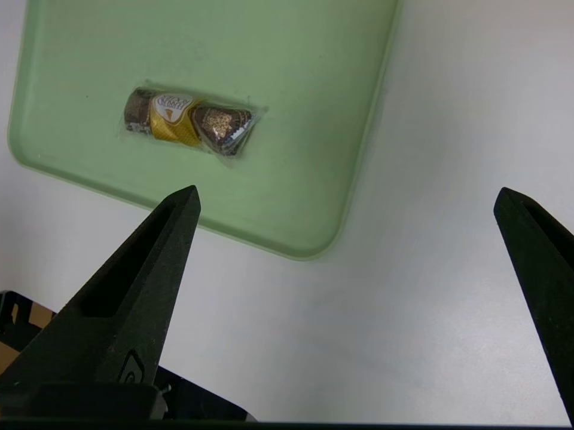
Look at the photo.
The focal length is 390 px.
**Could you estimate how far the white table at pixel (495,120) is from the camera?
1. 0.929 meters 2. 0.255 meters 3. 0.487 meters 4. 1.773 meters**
2. 0.255 meters

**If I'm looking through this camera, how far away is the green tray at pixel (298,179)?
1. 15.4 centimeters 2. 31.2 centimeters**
2. 31.2 centimeters

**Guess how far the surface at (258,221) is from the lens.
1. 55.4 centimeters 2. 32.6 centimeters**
2. 32.6 centimeters

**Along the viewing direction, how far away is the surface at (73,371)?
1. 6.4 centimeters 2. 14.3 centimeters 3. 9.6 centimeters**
1. 6.4 centimeters

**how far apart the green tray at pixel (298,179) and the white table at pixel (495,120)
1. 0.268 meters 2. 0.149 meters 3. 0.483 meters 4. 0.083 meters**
2. 0.149 meters

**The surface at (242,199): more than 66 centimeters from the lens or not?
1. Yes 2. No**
2. No

